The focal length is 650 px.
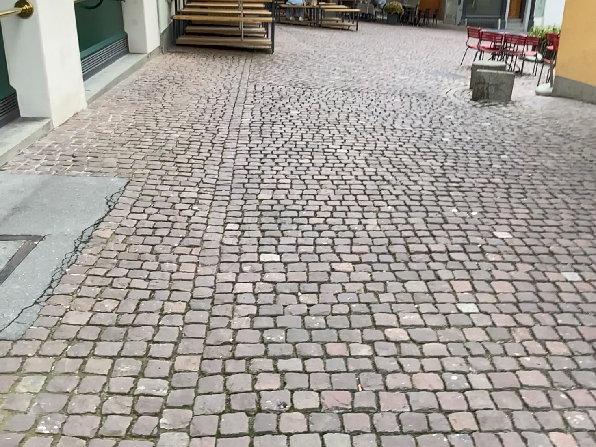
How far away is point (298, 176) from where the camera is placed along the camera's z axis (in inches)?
187

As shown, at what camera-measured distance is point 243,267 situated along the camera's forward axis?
11.1ft

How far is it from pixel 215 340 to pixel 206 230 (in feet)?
3.93

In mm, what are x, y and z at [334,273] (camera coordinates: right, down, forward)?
(191, 258, 3338)

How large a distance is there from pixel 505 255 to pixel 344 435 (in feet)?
6.03

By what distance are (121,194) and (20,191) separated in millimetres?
609

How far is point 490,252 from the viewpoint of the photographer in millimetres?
3648

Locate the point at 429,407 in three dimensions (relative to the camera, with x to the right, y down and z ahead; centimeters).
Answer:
(47, 67, 233)

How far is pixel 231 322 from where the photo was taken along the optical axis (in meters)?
2.85

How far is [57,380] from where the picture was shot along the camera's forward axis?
7.88 feet

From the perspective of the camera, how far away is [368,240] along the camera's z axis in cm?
374

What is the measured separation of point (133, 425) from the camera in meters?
2.20

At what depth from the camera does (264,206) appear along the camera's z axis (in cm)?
420

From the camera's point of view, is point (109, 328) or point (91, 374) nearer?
point (91, 374)

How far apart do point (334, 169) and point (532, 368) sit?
8.60 ft

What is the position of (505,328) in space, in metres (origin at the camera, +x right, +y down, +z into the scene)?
(0.93, 0.47, 2.87)

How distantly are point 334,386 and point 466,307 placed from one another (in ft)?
2.99

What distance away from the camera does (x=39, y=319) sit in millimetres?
2771

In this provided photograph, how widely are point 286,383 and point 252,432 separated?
0.30 m
